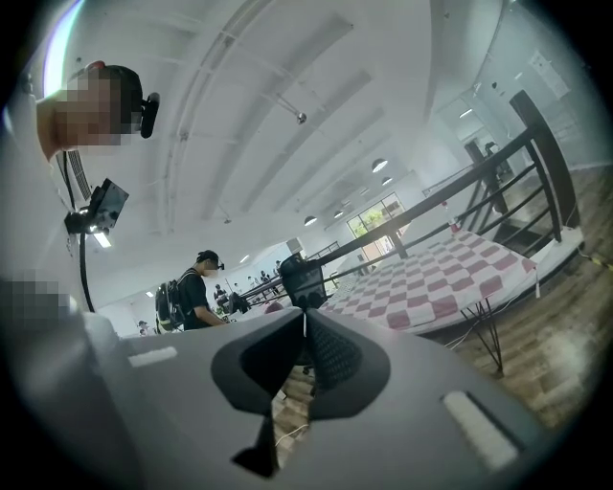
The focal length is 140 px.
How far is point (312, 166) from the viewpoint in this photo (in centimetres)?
459.7

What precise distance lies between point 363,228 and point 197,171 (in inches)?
236.66

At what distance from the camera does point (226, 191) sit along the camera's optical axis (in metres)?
3.715

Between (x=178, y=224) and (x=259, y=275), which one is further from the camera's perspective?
(x=259, y=275)

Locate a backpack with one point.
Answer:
(169, 304)

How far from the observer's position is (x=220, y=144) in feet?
7.927

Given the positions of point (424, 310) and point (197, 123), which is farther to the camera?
point (197, 123)

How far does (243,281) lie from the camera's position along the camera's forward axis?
5076 mm

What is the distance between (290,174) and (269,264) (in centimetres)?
343.6

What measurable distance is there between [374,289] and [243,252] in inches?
197.78

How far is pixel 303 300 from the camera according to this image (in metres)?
1.429

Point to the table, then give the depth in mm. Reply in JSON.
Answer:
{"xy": [432, 278], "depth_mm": 527}

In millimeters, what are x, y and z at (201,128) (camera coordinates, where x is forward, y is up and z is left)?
(1851, 2018, 1888)

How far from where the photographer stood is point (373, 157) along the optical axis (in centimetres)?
511.3

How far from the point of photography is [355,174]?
231.83 inches

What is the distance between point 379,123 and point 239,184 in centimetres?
477.5

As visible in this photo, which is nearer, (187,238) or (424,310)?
(424,310)

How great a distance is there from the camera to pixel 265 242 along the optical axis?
5560 mm

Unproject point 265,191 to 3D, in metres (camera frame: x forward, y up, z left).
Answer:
(4.620, 1.659, 1.387)
